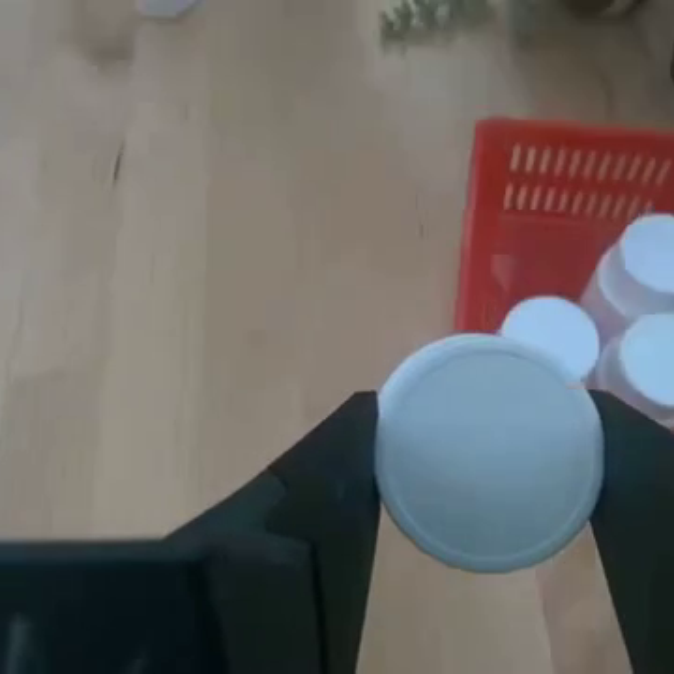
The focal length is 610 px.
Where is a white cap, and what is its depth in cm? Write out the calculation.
Location: (487, 440)
Edges: (489, 336), (489, 570)
Size in pixels = 570 − 336 = 234 px
Physical size ≈ 3.5 cm
Depth = focal length × physical size ÷ size in pixels = 610 × 3.5 ÷ 234 = 9.1 cm
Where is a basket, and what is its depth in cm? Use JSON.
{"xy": [568, 178], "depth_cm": 29.9}
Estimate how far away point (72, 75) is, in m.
0.370
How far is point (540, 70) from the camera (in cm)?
36.9
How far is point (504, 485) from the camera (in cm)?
8.9
